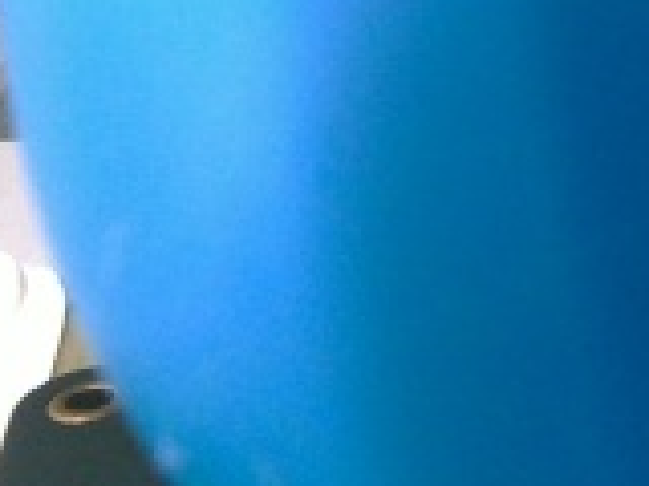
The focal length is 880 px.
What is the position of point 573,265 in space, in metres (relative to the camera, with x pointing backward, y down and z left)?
(-0.047, 0.001, -0.014)

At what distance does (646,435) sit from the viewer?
0.163 ft

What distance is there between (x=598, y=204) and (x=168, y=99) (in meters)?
0.026

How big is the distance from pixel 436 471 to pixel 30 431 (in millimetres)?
46

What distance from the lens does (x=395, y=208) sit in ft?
0.161

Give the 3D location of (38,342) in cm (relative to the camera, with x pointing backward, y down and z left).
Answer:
(-39.8, 4.1, 11.7)

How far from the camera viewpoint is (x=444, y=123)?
46mm

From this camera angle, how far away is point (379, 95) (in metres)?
0.047

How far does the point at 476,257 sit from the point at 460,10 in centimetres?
1.4

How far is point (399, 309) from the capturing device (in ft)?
0.170

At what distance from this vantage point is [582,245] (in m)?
0.047

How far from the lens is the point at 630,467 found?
2.00 inches

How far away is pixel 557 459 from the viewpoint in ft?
0.171

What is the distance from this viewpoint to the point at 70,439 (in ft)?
0.280

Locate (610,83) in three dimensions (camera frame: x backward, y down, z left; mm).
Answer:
(-43, -8, -15)
